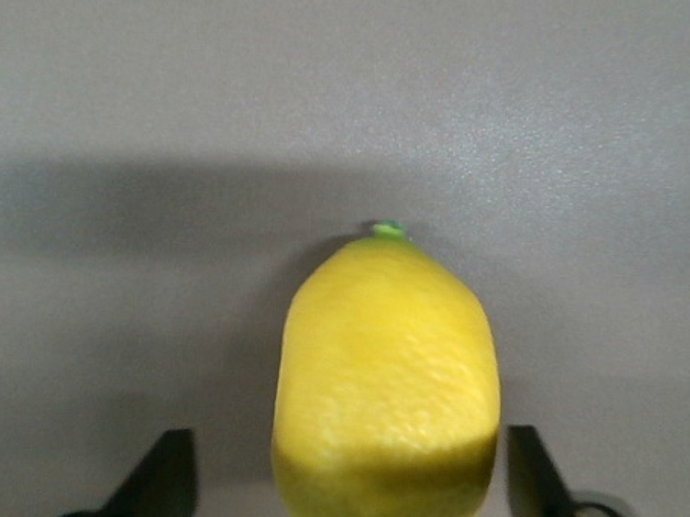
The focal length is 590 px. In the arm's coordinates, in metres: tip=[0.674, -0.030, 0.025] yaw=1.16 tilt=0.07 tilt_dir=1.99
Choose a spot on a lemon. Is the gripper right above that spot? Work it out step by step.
Lemon: at (387, 391)
Where the gripper would land: (351, 440)
Gap right in the image ~ 0.008 m
Gap up in the image ~ 0.026 m
Image right, in the arm's axes = (cos(yaw), sin(yaw)) = (cos(1.16), sin(1.16)) = (0.399, 0.917)
Image up, in the arm's axes = (-sin(yaw), cos(yaw)) = (-0.917, 0.399)
Move = gap right * image right + gap up * image up = 0.008 * (0.399, 0.917) + 0.026 * (-0.917, 0.399) = (-0.021, 0.018) m
Target = tip + move = (0.674, -0.030) + (-0.021, 0.018) = (0.653, -0.012) m
Length of the move = sqrt((-0.021)**2 + 0.018**2) = 0.028 m
Lined up (within 0.02 m)? 0.028 >= 0.02, so no
